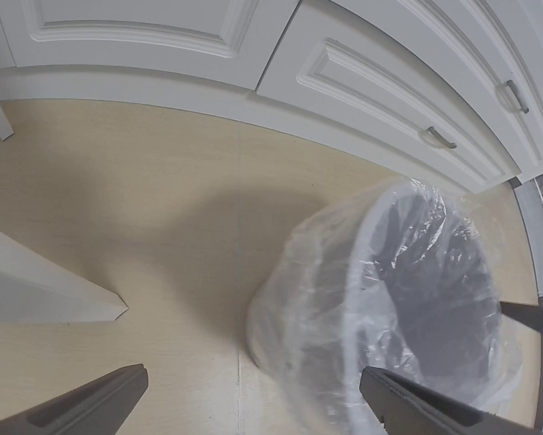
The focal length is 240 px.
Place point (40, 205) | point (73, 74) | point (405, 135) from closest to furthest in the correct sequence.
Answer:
point (40, 205), point (73, 74), point (405, 135)

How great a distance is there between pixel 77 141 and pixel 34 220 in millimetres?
144

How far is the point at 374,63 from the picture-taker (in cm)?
32.0

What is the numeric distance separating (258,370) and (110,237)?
0.936ft

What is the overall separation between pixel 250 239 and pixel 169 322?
17.1 cm

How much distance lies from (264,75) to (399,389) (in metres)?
0.40

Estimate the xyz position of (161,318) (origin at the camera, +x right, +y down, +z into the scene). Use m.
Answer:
(-0.145, 0.131, 0.271)

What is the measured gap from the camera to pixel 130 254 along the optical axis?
0.29 m

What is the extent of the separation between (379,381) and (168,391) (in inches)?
11.32

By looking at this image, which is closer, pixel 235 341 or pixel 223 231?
pixel 235 341

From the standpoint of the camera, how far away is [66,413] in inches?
1.37

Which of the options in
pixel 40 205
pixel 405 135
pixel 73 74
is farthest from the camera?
pixel 405 135

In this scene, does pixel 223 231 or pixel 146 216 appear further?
pixel 223 231

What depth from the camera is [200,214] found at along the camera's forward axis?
13.78 inches

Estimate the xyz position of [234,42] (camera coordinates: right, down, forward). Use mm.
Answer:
(-46, -244, 291)

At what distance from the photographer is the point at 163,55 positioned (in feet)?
0.95

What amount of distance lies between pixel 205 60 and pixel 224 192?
20.4 cm

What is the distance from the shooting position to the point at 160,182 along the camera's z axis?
0.34 m

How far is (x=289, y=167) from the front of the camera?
458mm

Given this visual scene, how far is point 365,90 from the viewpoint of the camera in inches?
14.56

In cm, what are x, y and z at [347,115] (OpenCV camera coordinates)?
(14.1, -19.2, 42.5)

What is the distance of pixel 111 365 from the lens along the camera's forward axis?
0.22 m
